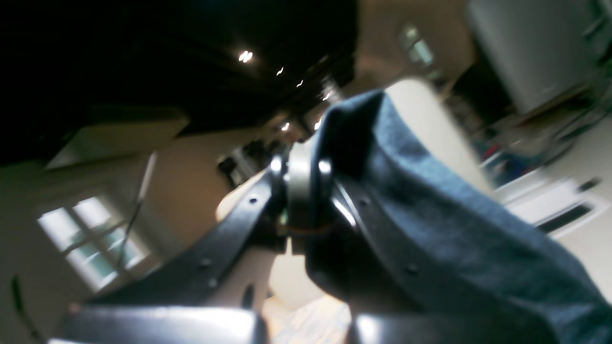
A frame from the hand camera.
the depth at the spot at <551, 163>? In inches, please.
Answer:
29.2 in.
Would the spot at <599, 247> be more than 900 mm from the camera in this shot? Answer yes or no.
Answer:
No.
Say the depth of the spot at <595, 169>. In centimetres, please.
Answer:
62.1 cm.
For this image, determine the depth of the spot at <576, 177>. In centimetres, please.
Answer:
63.8 cm.
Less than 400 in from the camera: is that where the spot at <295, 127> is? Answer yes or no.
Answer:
Yes.
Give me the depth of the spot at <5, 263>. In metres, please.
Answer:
2.151 m.
